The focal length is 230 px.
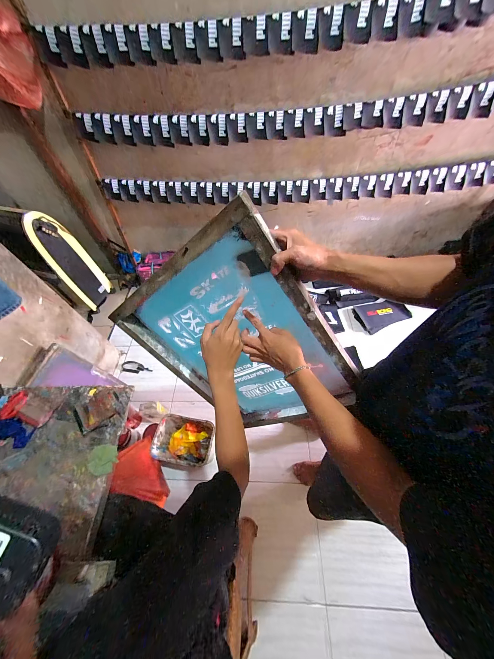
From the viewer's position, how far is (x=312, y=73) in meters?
0.979

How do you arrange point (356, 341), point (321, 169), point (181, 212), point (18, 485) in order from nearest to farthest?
point (18, 485), point (321, 169), point (356, 341), point (181, 212)

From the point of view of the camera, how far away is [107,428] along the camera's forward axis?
70.1 centimetres

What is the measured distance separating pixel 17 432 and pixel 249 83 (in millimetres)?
1617

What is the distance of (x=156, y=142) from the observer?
44.04 inches

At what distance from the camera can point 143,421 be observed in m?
1.286

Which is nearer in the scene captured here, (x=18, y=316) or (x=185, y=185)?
(x=18, y=316)

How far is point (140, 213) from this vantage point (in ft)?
5.211

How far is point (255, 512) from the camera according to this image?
3.471 ft

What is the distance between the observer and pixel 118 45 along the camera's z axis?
82.9 centimetres

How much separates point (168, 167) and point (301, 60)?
2.606ft

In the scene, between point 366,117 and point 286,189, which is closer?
point 366,117

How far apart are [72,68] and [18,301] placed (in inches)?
37.46

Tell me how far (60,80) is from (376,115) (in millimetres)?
1353

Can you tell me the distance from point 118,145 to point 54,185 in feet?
1.967

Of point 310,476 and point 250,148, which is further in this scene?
point 250,148

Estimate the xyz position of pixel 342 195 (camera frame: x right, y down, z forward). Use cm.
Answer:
(54.7, -76.3, 131.1)

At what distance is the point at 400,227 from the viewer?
1.527 metres

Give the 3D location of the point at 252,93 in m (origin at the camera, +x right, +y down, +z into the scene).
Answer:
(0.025, -1.103, 1.074)

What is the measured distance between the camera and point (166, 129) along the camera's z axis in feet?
3.448

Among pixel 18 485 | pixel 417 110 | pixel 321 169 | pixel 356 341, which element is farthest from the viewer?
pixel 356 341

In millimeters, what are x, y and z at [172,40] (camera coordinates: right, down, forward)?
(-268, -1037, 823)

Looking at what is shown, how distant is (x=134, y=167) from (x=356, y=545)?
2.141m
